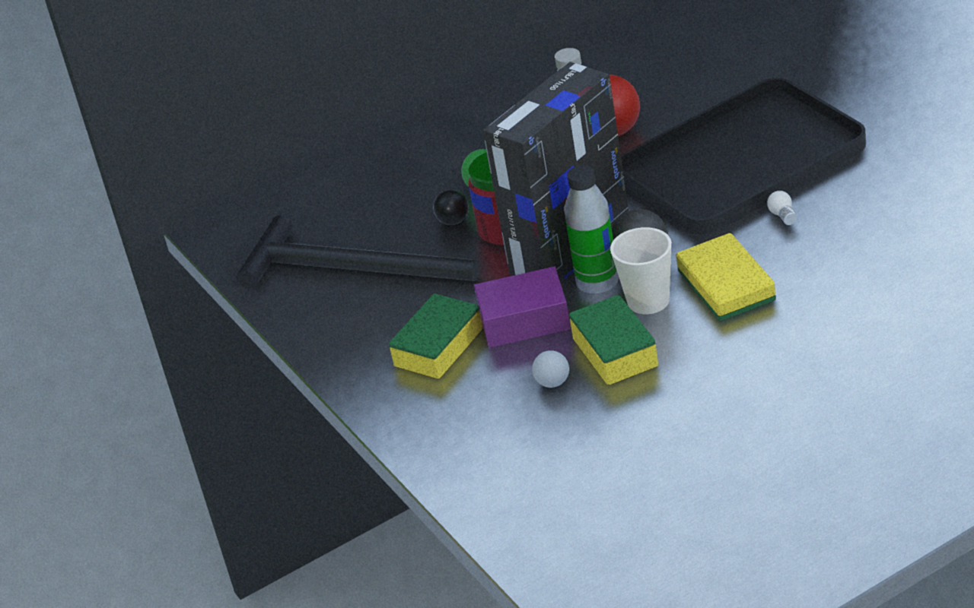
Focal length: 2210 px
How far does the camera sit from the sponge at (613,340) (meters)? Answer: ~2.39 m
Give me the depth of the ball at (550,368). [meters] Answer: ~2.37 m
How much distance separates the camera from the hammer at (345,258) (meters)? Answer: ~2.61 m
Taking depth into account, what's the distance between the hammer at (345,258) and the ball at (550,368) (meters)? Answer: ~0.35 m
